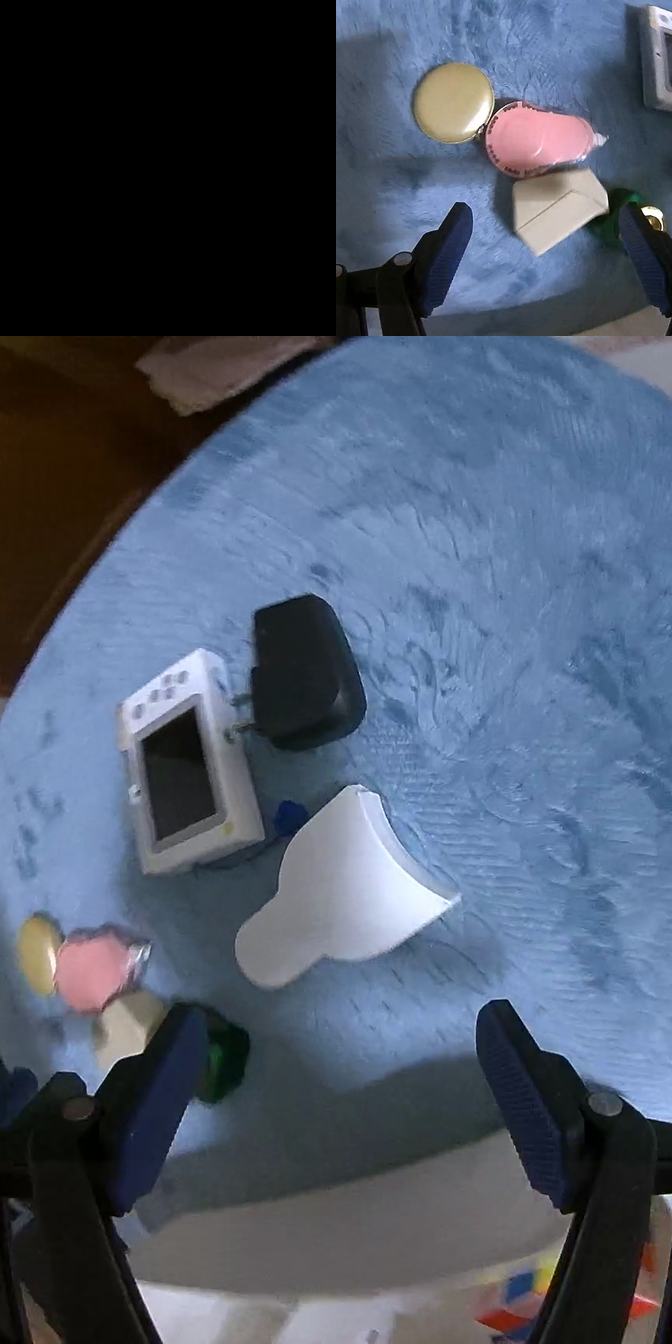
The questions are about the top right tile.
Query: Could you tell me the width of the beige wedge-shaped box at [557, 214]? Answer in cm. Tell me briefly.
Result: In reality, the beige wedge-shaped box at [557, 214] is 4.0 centimeters wide.
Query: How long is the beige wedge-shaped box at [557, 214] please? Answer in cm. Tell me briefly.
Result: The overall length of the beige wedge-shaped box at [557, 214] works out to 5.8 centimeters.
